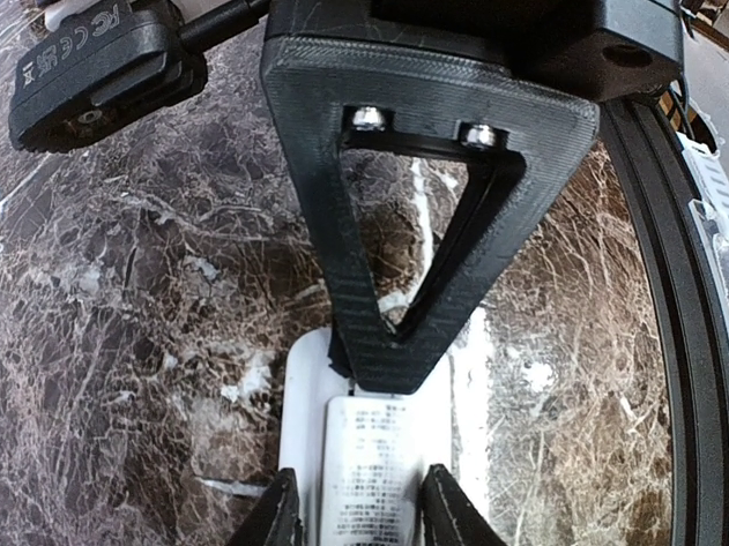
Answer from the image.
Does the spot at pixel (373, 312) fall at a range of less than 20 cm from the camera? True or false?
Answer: True
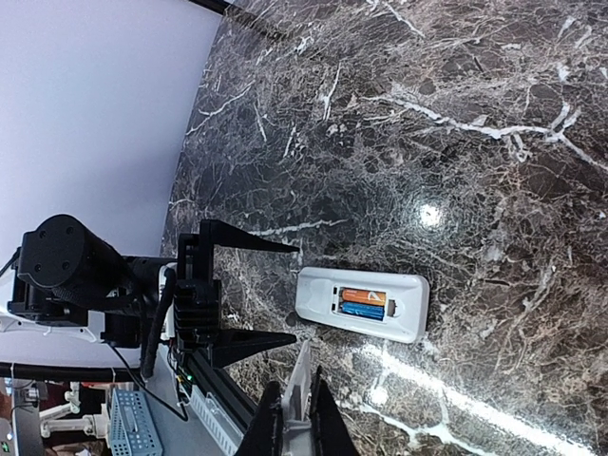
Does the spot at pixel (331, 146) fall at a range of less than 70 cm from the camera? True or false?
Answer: True
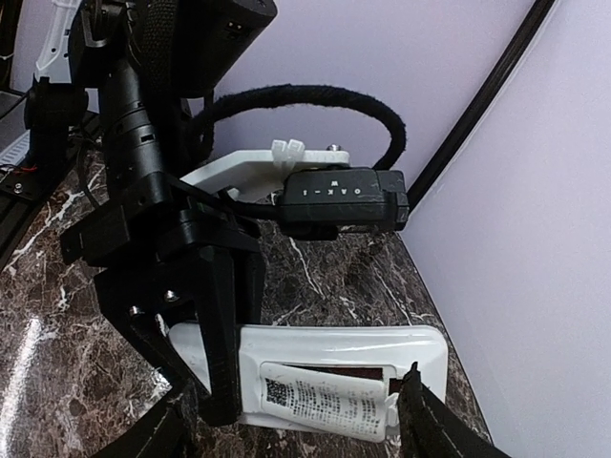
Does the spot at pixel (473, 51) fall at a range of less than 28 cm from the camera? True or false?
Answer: False
